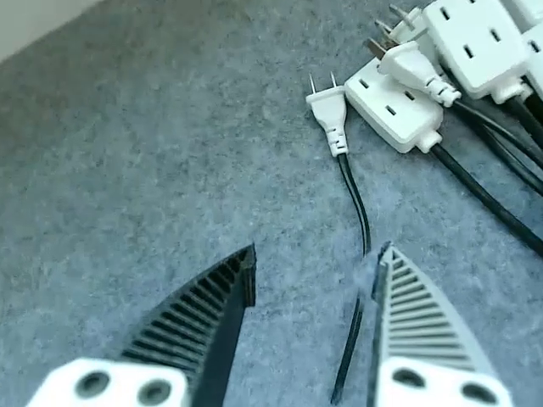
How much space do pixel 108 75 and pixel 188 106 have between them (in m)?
0.088

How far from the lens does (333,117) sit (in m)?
0.223

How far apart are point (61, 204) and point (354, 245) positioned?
22.0cm

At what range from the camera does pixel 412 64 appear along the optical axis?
18.9 centimetres

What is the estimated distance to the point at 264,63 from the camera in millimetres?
262

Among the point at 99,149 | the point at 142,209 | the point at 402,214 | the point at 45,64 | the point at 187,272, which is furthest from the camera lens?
the point at 45,64

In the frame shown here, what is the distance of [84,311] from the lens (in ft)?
0.844

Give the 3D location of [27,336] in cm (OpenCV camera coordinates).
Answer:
(-17.0, 9.2, 26.8)

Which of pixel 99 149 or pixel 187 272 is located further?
pixel 99 149

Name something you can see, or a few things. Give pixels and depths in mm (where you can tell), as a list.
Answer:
- white socket block [392,105]: 201 mm
- thin black cord [356,204]
- loose plug [328,109]: 225 mm

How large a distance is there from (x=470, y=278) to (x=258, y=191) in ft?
0.407

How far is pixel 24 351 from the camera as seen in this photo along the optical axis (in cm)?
26.6

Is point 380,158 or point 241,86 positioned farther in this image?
point 241,86

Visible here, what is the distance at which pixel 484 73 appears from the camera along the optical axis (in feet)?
0.571

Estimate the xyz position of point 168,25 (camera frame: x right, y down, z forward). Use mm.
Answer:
(-81, -141, 304)

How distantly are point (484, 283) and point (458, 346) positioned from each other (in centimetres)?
11.7

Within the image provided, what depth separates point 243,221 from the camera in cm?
23.5

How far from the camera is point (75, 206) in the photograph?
0.935ft
